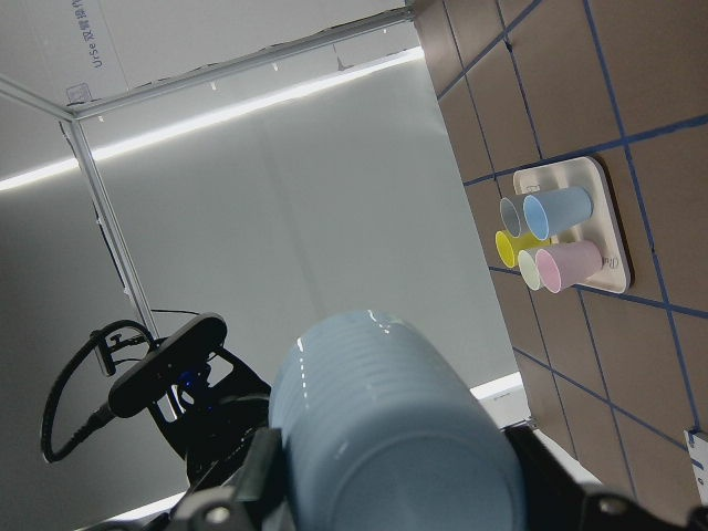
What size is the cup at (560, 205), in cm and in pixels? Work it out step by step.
Real span ≈ 10.0 cm
Endpoints: (527, 221), (587, 194)
Apparent span = √((587 - 527)² + (221 - 194)²) = 66 px
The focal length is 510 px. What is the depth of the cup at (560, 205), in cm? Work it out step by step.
Distance = focal length · real span / apparent span = 510 · 10.0 / 66 = 77.3 cm
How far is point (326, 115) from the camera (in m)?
2.45
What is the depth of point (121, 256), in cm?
133.3
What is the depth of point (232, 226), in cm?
250.1
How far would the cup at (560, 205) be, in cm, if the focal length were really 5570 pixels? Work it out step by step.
Distance = focal length · real span / apparent span = 5570 · 10.0 / 66 = 843.9 cm
